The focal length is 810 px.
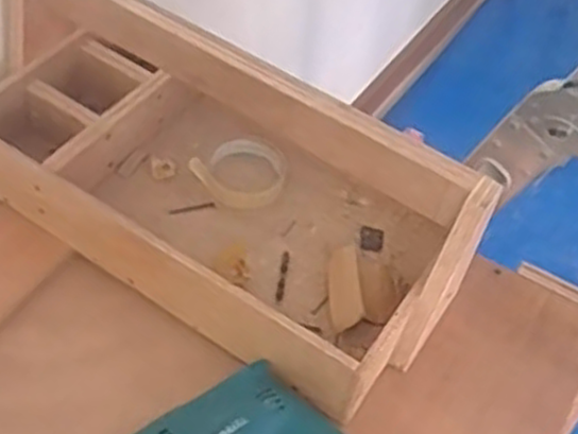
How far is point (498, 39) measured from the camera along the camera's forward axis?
2179 mm

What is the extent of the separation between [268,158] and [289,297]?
165 millimetres

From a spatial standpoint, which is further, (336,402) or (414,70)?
(414,70)

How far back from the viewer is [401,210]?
0.865m

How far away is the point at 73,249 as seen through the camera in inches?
31.75

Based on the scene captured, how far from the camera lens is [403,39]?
6.239 ft

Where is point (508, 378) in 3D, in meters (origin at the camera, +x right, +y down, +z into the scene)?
(0.205, 0.151, 0.766)

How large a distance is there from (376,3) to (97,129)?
100.9 centimetres

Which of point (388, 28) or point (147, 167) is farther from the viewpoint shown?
point (388, 28)

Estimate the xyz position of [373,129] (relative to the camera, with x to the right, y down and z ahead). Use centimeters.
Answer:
(6.9, -7.2, 66.6)

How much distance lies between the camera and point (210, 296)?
2.278ft

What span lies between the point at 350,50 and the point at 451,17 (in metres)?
0.487

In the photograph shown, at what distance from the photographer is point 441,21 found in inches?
79.66

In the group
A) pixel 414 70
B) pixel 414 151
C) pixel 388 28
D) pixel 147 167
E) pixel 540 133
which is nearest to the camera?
pixel 414 151

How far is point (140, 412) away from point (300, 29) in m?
0.877

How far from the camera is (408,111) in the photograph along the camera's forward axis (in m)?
1.981

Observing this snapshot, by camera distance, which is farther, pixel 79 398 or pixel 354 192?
pixel 354 192

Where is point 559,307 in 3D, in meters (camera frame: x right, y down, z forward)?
(0.269, 0.090, 0.815)

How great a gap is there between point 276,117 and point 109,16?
20.2cm

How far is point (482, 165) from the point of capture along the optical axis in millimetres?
824

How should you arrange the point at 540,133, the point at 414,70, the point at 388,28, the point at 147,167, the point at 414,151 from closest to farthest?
the point at 414,151 < the point at 540,133 < the point at 147,167 < the point at 388,28 < the point at 414,70

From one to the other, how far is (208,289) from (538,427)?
1.050 feet

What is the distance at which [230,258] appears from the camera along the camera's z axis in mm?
791
